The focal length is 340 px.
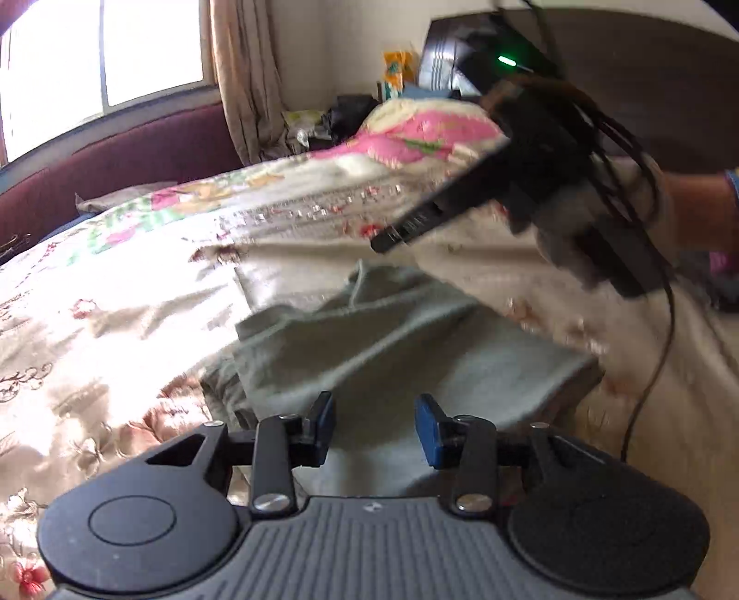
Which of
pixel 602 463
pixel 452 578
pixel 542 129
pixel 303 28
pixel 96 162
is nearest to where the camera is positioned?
pixel 452 578

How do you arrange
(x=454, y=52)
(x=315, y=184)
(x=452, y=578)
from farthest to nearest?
(x=454, y=52) → (x=315, y=184) → (x=452, y=578)

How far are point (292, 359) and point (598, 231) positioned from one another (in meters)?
0.189

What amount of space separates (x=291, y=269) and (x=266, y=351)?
195 mm

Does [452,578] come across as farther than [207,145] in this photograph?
No

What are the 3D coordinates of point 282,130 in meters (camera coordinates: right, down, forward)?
(-0.526, -1.107, 1.749)

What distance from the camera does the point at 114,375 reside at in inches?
9.43

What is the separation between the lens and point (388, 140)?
0.825m

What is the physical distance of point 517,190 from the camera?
16.0cm

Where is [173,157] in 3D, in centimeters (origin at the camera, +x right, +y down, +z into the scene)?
(-109.1, -89.3, 150.0)

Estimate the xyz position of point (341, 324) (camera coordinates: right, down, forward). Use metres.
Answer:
(-0.020, 0.003, 0.216)

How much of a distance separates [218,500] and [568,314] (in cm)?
32.5

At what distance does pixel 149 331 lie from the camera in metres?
0.289

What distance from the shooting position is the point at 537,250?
39.4 centimetres

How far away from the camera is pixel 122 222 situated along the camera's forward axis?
0.649 metres

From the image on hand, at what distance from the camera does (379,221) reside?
1.633 feet

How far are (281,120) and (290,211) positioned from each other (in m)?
1.608

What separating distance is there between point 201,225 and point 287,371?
451 mm

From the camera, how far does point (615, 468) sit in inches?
2.35

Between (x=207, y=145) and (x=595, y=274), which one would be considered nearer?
(x=595, y=274)

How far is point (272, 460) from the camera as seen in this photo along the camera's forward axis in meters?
0.075

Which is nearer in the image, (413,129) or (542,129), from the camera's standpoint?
(542,129)

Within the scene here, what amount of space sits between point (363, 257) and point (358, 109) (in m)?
1.277
